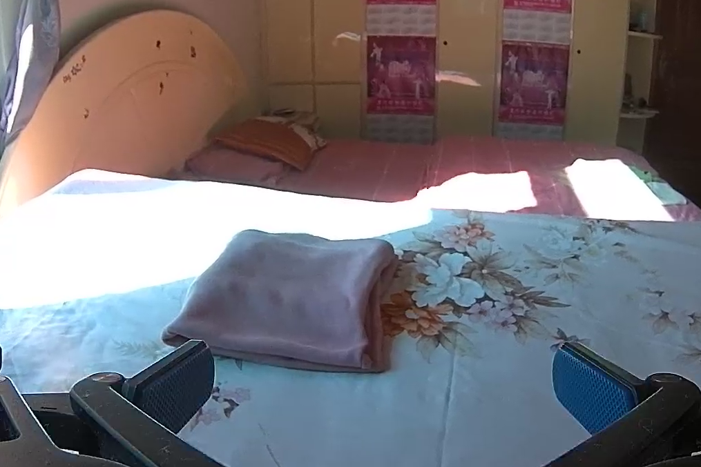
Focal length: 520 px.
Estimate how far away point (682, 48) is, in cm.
295.7
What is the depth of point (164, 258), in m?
0.744
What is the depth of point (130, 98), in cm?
154.6
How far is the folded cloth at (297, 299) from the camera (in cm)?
61.5
